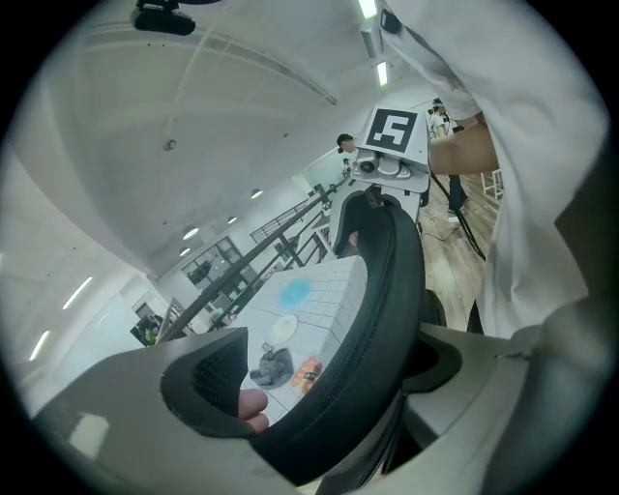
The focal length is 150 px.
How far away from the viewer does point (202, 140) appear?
221.3 cm

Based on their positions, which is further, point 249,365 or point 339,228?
point 249,365

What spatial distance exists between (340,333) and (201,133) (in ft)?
12.568

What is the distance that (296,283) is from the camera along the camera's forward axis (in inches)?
35.76

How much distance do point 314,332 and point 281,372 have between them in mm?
191

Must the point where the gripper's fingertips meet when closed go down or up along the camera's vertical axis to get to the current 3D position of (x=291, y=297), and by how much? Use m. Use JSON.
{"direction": "down", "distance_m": 0.225}

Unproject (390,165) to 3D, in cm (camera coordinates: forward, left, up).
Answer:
(16.4, -10.2, 10.9)

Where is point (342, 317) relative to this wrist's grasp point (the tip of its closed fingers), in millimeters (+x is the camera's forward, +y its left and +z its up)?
(468, -121, -237)

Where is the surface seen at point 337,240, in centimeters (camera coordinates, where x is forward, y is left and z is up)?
(20.2, -3.5, 1.2)

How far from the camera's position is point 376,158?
0.165 m

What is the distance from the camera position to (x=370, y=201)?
0.206m

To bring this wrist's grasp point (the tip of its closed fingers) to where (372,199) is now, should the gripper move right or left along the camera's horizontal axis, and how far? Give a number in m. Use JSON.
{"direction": "right", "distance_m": 0.083}

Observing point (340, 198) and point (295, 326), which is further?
point (295, 326)

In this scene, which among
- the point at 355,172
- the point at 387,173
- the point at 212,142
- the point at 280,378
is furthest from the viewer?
the point at 212,142

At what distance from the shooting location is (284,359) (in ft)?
1.507

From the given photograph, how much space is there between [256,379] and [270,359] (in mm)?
93

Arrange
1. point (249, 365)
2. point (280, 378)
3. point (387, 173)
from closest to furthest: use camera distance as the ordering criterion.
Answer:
1. point (387, 173)
2. point (280, 378)
3. point (249, 365)

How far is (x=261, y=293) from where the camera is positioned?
3.555 feet

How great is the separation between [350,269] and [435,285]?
3.331 feet

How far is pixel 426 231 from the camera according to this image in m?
1.737

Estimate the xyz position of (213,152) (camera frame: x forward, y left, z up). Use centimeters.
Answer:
(269.3, 233.0, 228.6)

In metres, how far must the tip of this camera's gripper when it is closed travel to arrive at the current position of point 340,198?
0.163

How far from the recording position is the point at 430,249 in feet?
4.745

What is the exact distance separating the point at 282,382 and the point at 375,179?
598 mm

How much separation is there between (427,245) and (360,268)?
54.08 inches

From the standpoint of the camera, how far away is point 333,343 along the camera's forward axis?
19.27 inches

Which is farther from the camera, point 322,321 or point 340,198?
point 322,321
